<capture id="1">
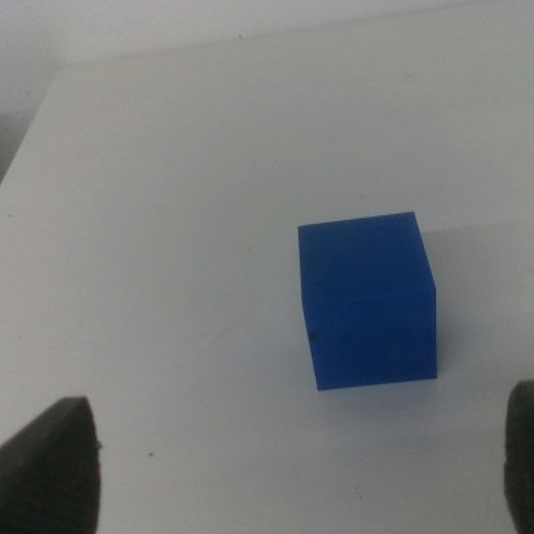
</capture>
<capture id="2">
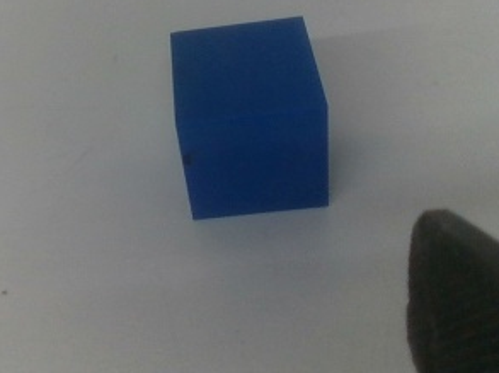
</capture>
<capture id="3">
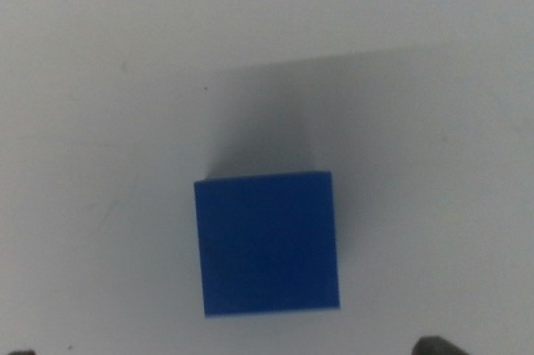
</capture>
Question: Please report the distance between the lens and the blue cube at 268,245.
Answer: 19.9 centimeters

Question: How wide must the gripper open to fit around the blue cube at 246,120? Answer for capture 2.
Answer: 4.6 centimeters

